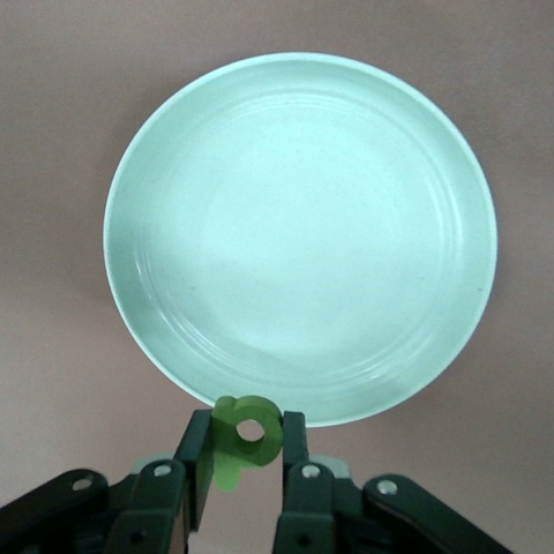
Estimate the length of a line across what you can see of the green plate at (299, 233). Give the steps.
Actual size: about 19.2 cm
Opposite edges: (110, 195), (491, 276)
Size in pixels = sqrt((491 - 110)^2 + (276 - 195)^2) = 390 px
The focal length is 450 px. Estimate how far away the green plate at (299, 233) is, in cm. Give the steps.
Distance = focal length * actual size / size in pixels = 450 * 19.2 / 390 = 22.2 cm
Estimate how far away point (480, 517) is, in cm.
30.2
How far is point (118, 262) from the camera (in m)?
0.238
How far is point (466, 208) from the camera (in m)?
0.215
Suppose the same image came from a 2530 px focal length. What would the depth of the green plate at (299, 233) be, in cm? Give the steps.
Distance = focal length * actual size / size in pixels = 2530 * 19.2 / 390 = 124.6 cm
